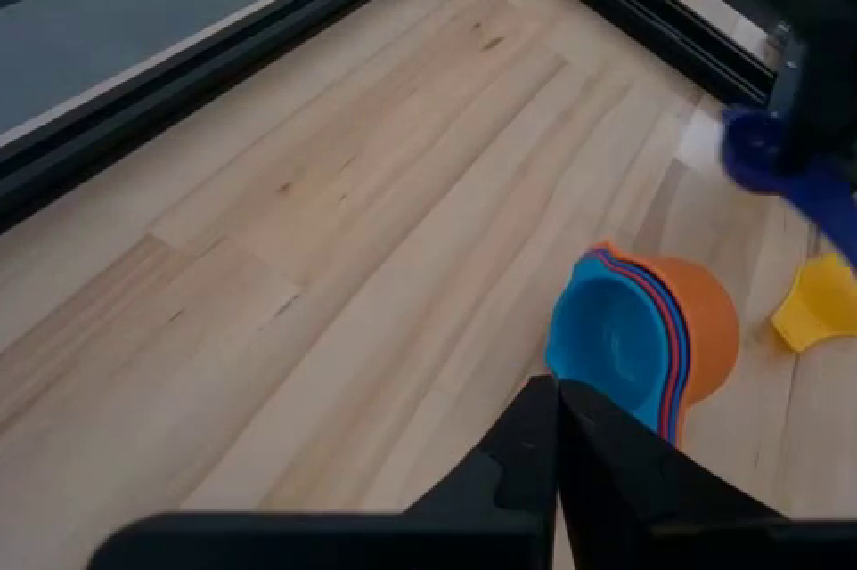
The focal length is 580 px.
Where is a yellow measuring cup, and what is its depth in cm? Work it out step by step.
Position in the image: (825, 310)
Edge pixels: (796, 278), (843, 336)
Span in the image = sqrt((843 - 796)**2 + (336 - 278)**2) = 75 px
Physical span ~ 5.3 cm
Depth = focal length * physical span / span in the image = 580 * 5.3 / 75 = 41.0 cm
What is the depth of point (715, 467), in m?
0.33
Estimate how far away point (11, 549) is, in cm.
19.6
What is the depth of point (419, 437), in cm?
27.0
